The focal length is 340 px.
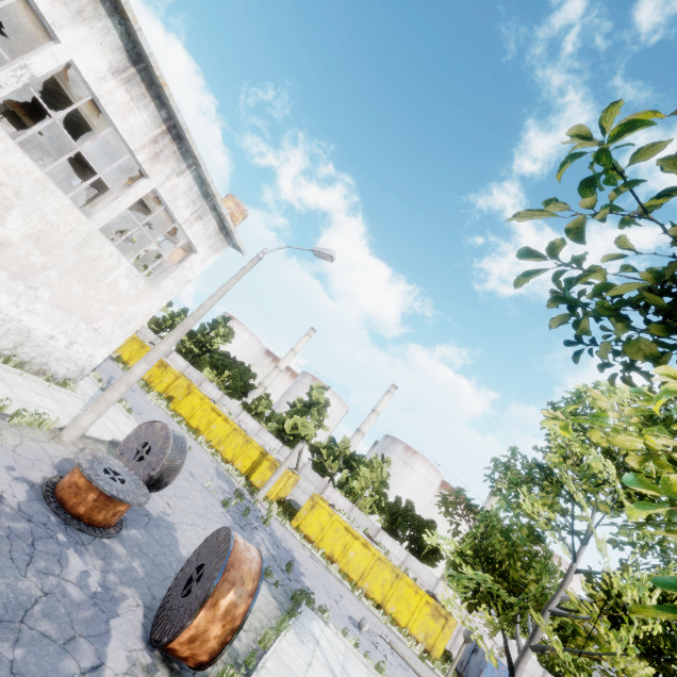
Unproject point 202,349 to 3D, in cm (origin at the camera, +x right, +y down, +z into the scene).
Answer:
(-1679, 142, 4199)

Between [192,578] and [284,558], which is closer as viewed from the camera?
[192,578]

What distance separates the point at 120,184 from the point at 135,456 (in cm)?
1152

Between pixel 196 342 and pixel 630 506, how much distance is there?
4353 centimetres

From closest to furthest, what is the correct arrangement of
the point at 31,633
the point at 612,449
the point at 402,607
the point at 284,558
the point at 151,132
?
the point at 31,633 < the point at 612,449 < the point at 151,132 < the point at 284,558 < the point at 402,607

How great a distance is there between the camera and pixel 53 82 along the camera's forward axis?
17510 mm

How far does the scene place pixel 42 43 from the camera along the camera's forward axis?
10.7m

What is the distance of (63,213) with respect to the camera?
10989 mm

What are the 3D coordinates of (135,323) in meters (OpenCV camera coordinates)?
(-9.23, -0.69, 15.44)

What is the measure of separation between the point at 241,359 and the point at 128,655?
72.6 meters

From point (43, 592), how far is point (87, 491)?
2.42 meters

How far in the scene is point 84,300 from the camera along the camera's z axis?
13.0 metres

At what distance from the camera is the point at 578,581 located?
51747 millimetres

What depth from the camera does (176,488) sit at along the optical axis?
13716 millimetres

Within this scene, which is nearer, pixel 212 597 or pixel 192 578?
pixel 212 597

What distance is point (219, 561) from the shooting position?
20.8 feet

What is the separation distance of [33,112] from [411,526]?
46.2 metres

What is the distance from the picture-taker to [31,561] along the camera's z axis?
5.68m

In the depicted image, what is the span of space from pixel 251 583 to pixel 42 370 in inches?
491

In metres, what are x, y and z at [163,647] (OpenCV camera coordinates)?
(-2.91, 5.14, 5.62)

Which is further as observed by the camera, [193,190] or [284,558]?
[284,558]

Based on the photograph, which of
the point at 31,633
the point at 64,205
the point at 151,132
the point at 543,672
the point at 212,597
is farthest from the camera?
the point at 543,672

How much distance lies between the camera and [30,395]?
36.6 ft
